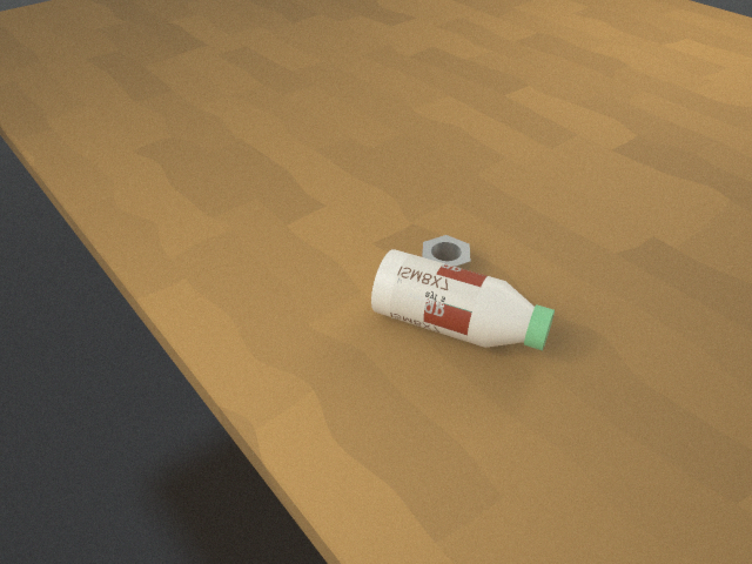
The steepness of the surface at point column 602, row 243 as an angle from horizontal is 0°.
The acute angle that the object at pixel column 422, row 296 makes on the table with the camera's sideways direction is 25°.
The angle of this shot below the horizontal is 42°.
